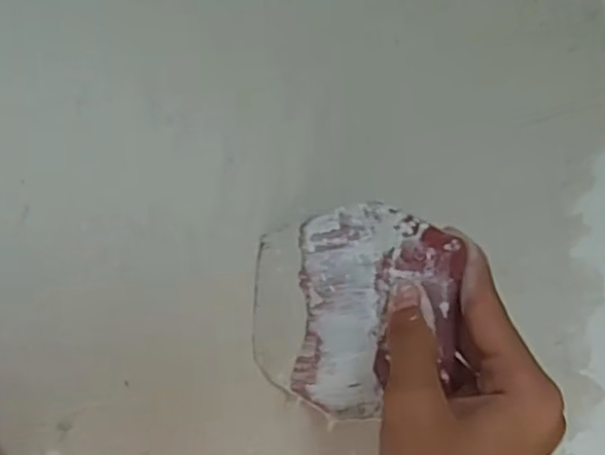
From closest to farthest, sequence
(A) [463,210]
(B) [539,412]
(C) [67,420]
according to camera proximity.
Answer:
1. (B) [539,412]
2. (C) [67,420]
3. (A) [463,210]

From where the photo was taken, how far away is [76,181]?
0.298 meters

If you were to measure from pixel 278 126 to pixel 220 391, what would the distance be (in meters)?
0.132

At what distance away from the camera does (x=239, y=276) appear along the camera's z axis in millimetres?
326

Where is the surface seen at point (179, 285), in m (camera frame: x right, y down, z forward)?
(-0.058, 0.028, 0.317)

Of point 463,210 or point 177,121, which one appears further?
point 463,210

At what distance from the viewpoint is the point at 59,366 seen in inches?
11.67

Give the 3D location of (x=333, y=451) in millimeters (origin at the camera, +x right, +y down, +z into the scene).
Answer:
(16, 116, 346)

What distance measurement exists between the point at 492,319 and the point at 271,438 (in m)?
0.127

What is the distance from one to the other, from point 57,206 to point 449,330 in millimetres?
183

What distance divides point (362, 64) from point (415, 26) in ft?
0.122

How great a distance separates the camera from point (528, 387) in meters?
0.264

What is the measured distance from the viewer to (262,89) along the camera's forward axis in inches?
12.72

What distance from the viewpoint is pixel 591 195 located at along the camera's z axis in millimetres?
402

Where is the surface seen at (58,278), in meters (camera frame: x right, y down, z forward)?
(-0.109, 0.023, 0.297)

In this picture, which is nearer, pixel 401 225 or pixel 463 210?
pixel 401 225

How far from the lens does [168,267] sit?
316 mm

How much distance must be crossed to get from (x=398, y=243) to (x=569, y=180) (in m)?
0.146

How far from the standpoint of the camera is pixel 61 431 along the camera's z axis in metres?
0.297

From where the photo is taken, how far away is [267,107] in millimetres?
325

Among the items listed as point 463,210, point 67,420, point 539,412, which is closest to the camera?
point 539,412

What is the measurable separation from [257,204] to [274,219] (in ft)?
0.036
